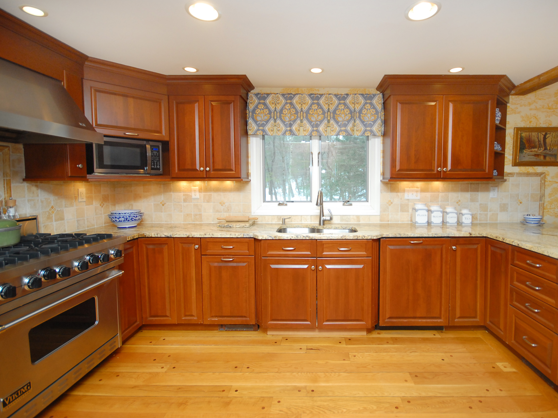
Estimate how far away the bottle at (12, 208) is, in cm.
190.0
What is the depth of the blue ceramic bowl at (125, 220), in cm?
261.7
